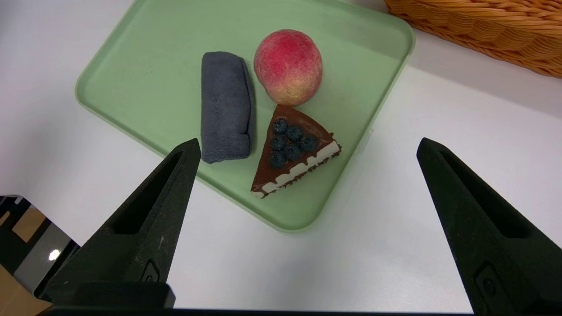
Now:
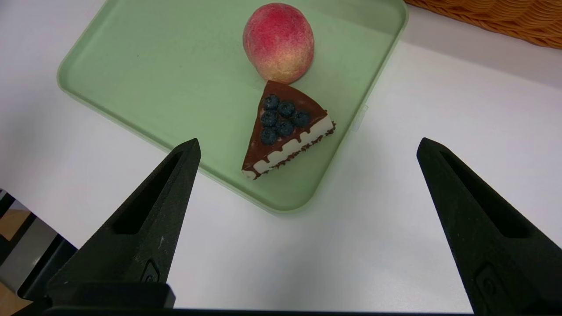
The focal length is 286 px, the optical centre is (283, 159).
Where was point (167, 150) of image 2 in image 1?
hidden
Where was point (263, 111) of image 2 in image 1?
[272, 135]
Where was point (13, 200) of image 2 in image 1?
[29, 205]
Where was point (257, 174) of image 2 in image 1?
[265, 194]
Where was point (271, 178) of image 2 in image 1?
[278, 197]
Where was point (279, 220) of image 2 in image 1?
[285, 238]
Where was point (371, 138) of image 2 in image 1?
[375, 161]
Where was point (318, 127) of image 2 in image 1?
[324, 151]
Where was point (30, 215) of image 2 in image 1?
[45, 220]
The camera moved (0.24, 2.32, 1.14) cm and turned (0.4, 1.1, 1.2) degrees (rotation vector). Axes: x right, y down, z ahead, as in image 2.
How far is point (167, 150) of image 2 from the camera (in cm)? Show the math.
Match in image 1: hidden, so can't triangulate
Depth ~ 31.6 cm
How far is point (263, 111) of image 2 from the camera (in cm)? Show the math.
Match in image 1: (272, 135)
Lens distortion: small
With the camera's turn undone = (272, 135) rotated by (-0.4, -1.1, -1.2) degrees = (266, 137)
Shift in y = 137 - 111 = 26 px
Pixels from centre = 137 - 159 = -22 px
Depth = (focal length * move down - pixels from centre * move ahead) / shift = (286 * 2.32 - (-22) * 1.14) / 26 = (663.52 - (-25.08)) / 26 = 688.6 / 26 = 26.5 cm
